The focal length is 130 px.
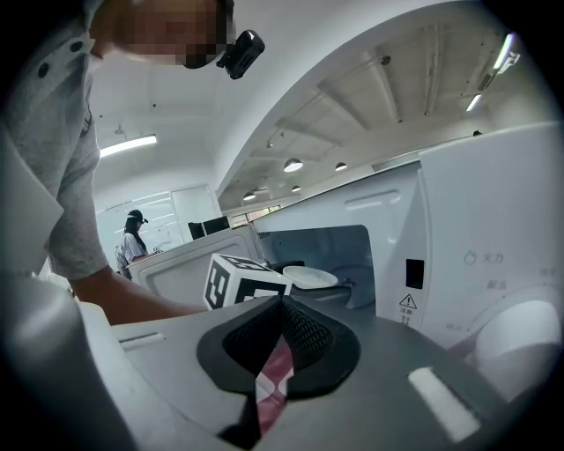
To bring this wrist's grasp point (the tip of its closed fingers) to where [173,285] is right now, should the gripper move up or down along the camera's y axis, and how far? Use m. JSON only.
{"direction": "down", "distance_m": 0.094}

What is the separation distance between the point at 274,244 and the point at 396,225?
304 mm

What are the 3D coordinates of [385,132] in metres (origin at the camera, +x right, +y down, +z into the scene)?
(4.011, -3.682, 3.742)

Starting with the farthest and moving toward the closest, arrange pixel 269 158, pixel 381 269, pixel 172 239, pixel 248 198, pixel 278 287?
1. pixel 248 198
2. pixel 269 158
3. pixel 172 239
4. pixel 278 287
5. pixel 381 269

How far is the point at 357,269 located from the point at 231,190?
18.955ft

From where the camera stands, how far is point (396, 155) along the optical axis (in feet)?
13.201

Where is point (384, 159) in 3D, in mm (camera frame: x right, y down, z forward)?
(4479, -2950, 4614)

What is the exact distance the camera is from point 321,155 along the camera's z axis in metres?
5.568

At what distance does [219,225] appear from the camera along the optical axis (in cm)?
177.8

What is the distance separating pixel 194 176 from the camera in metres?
2.902

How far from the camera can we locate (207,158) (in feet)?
10.059

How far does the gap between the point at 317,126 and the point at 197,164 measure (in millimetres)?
3733

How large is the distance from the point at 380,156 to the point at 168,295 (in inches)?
268.91

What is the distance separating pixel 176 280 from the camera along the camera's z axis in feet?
0.875

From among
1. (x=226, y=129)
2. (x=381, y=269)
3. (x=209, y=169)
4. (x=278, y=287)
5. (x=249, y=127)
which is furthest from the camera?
(x=209, y=169)

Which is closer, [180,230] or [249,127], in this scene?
[249,127]

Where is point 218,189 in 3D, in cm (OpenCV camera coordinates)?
(-167.3, -99.0, 326.2)

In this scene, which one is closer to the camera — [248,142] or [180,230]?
[248,142]

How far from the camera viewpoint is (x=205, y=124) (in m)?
2.411

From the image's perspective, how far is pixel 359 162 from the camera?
5.066 metres

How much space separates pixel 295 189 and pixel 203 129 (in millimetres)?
5500

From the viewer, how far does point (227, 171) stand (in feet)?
7.943

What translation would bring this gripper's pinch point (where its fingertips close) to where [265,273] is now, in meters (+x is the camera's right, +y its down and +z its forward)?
(-0.009, -0.007, 0.020)

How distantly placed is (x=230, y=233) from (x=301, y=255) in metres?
0.223

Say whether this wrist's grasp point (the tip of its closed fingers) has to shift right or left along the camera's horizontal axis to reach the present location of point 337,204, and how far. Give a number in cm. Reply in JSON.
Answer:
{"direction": "right", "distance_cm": 5.3}

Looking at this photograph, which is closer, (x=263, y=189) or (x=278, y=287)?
(x=278, y=287)

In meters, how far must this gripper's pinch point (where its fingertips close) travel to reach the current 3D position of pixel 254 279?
0.022
